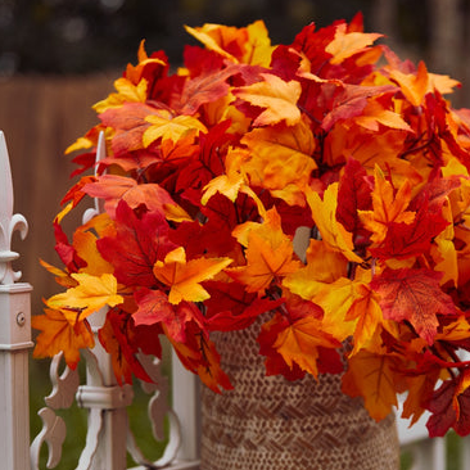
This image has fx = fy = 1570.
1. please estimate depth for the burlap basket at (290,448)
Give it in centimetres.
165 cm
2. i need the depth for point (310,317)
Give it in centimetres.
150 cm
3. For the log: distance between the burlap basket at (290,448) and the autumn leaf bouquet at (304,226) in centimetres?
23 cm
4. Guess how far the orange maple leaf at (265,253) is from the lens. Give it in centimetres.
150 cm
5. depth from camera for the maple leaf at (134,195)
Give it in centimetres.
152 cm
